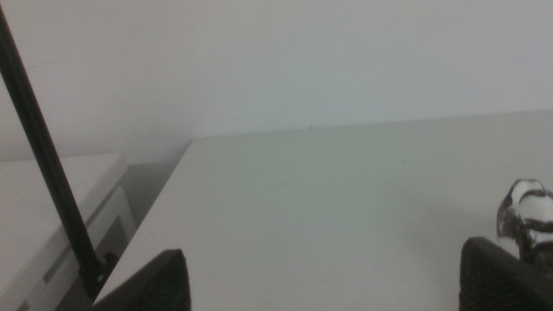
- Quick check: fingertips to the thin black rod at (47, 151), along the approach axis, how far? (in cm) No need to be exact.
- Approximately 32 centimeters
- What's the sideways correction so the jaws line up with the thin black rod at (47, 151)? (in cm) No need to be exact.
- Left by 27 centimeters
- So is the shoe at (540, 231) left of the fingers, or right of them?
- Right
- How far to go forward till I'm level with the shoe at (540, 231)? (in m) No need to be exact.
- Approximately 0.16 meters
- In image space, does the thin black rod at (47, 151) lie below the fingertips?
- No
